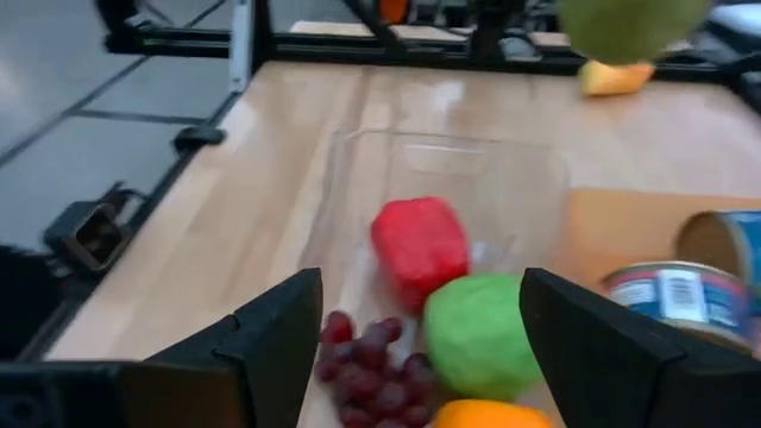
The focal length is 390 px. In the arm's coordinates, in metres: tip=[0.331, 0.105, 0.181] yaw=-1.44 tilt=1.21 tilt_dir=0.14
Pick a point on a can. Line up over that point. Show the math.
Can: pixel (687, 295)
Going straight down, the gripper lands: below the image
Gap right in the image ~ 0.158 m
Gap up in the image ~ 0.062 m
Image right, in the arm's axes = (cos(yaw), sin(yaw)) = (cos(-1.44), sin(-1.44)) = (0.130, -0.991)
Image up, in the arm's axes = (-sin(yaw), cos(yaw)) = (0.991, 0.130)
Move = gap right * image right + gap up * image up = 0.158 * (0.130, -0.991) + 0.062 * (0.991, 0.130) = (0.082, -0.149) m
New position = tip + move = (0.331, 0.105) + (0.082, -0.149) = (0.413, -0.044) m
Distance to move = sqrt(0.082**2 + (-0.149)**2) = 0.170 m
Lined up to begin with (within 0.02 m)? 0.170 >= 0.02, so no
